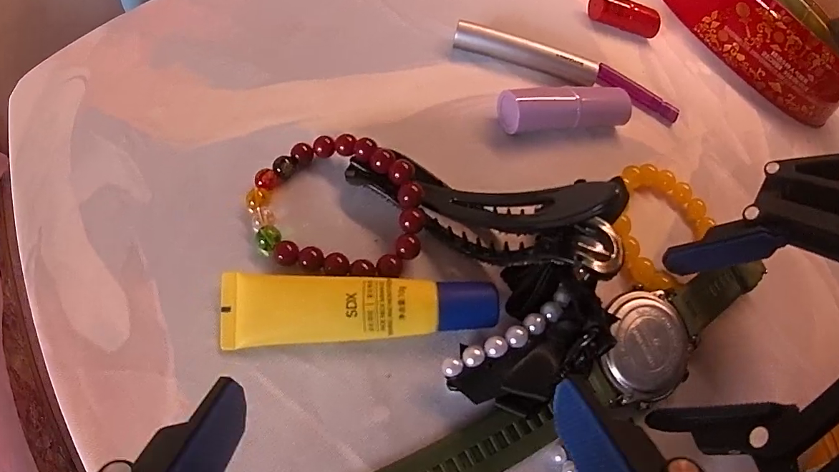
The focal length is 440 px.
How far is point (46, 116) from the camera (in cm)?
18.8
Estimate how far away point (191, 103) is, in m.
0.197
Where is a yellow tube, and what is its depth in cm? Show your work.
Position in the image: (260, 309)
Endpoints: (329, 276), (329, 342)
Span in pixels = 342 - 276 = 66 px
Actual span ~ 2.3 cm
Distance from the camera = focal length * actual span / span in pixels = 440 * 2.3 / 66 = 15.3 cm
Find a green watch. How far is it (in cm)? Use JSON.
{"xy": [658, 329], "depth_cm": 15.3}
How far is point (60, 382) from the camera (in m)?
0.137
